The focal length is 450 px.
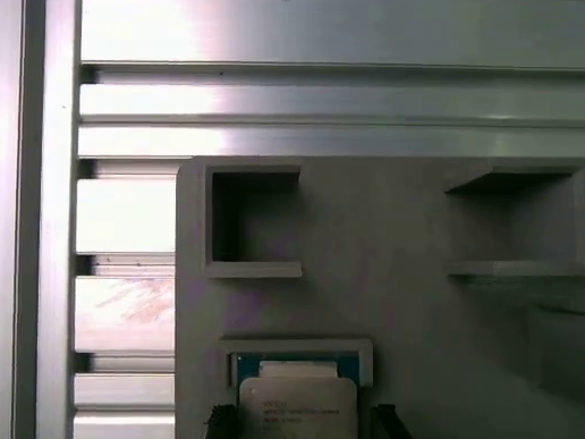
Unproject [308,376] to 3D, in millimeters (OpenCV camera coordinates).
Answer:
(6, 57, 160)

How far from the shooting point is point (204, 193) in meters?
0.139

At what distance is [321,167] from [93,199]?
0.095 m

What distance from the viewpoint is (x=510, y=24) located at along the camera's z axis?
0.651ft

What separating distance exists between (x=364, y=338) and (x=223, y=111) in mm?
109

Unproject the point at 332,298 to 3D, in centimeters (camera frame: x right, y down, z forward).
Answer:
(1.6, 3.2, 17.8)

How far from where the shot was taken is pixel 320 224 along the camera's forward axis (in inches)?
7.12

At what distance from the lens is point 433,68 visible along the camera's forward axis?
19.5cm

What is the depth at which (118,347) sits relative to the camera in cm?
17.8

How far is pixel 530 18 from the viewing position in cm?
19.9

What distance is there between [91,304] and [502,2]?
8.47 inches

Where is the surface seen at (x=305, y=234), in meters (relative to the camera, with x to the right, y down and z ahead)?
(0.005, 0.006, 0.180)

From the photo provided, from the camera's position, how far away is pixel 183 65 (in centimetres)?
19.1

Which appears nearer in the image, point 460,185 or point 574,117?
point 460,185

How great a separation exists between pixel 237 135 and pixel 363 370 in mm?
106

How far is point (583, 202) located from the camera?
146mm

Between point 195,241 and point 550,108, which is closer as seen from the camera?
point 195,241

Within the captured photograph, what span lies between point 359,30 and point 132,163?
11.1cm

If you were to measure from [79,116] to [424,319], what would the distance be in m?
0.165

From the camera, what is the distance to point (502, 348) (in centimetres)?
17.9
